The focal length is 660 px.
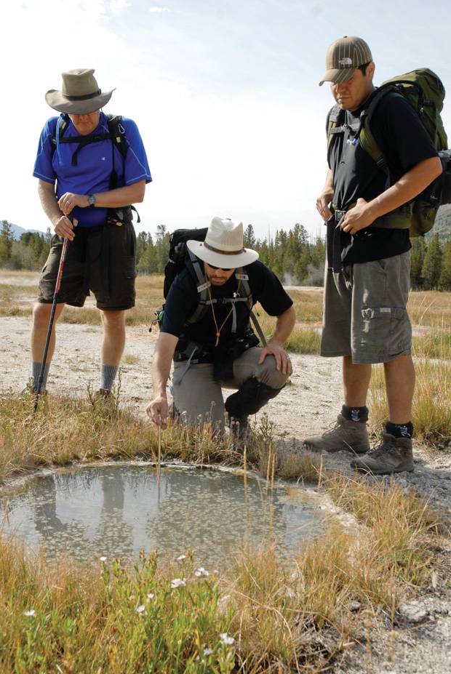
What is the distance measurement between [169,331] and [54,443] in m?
0.98

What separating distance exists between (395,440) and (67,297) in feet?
8.47

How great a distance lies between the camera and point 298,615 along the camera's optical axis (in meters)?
2.40

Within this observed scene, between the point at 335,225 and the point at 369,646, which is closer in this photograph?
the point at 369,646

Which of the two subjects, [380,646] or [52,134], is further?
[52,134]

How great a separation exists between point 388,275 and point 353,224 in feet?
1.20

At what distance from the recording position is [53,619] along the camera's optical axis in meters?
2.13

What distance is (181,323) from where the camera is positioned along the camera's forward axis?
13.8 ft

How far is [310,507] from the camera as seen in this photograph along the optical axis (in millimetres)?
3496

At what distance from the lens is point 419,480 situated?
13.3ft

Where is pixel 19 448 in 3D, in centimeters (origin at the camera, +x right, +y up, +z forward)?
(-121, -65, 389)

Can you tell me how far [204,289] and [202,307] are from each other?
13 cm

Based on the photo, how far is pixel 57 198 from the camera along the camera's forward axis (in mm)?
5027

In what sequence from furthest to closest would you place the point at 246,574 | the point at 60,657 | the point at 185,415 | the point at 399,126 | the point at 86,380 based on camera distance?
1. the point at 86,380
2. the point at 185,415
3. the point at 399,126
4. the point at 246,574
5. the point at 60,657

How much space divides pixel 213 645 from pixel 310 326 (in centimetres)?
1365

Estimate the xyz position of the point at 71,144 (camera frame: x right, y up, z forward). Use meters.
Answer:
(-1.11, 1.39, 4.78)

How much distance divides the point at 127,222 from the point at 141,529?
2.60 meters

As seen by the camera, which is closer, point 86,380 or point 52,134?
point 52,134

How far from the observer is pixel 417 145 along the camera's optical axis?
3606mm

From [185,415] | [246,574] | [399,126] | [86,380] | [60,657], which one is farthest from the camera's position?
[86,380]

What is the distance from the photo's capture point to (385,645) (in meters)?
2.37

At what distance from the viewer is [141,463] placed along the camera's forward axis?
4.08m

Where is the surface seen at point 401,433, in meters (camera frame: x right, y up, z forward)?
(1.09, -0.60, 4.10)
